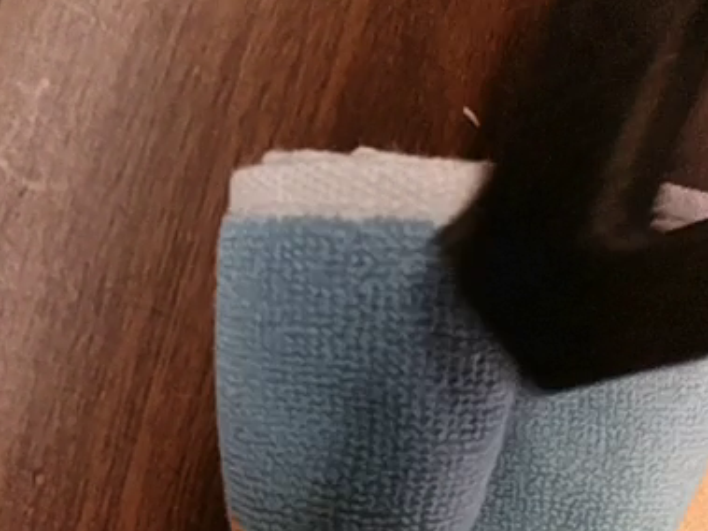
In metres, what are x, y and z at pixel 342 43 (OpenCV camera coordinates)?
(-0.002, -0.038, 0.103)

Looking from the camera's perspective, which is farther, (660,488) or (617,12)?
(660,488)

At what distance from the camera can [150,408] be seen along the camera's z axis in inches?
3.87

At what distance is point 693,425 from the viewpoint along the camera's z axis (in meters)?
0.113

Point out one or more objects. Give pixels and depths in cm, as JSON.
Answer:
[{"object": "towel", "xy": [606, 503], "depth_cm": 10.3}]

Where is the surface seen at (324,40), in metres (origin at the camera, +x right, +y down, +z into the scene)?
(-0.005, -0.038, 0.102)

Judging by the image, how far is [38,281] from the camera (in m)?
0.092

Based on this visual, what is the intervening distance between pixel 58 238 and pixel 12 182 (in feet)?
0.040

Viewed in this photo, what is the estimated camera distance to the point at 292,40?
0.331 ft

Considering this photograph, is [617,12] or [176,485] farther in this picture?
[176,485]

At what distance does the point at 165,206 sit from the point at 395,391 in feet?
0.158

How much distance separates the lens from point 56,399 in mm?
94

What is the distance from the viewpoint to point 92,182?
9.3cm

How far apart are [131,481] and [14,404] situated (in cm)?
2.4

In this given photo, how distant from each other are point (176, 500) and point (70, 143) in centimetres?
6.2

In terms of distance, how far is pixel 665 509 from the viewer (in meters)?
0.110

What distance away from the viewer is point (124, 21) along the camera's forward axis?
9.3cm
